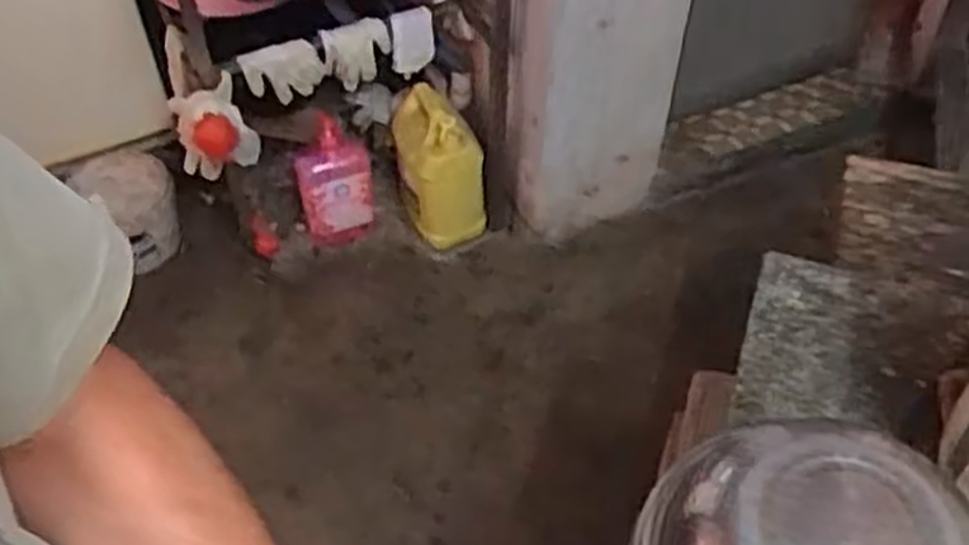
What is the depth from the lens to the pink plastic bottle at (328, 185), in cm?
181.9
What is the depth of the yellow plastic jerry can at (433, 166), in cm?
180.4
